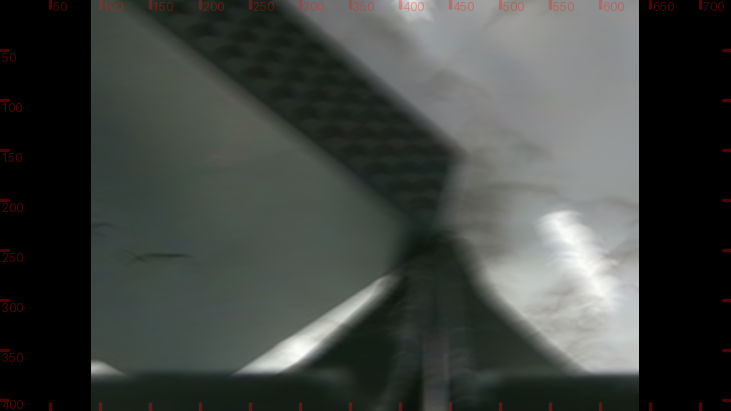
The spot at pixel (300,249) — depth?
around 128 mm

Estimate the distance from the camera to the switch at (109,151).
around 121 mm

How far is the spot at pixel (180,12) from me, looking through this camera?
around 104 mm

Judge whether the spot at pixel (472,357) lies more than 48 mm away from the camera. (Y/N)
Y

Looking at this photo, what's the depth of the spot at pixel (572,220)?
around 136 mm

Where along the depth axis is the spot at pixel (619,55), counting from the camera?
around 108 mm

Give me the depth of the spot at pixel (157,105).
around 111 mm

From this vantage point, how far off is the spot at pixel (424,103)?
around 126 mm

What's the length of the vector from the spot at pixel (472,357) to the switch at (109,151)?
around 74 mm

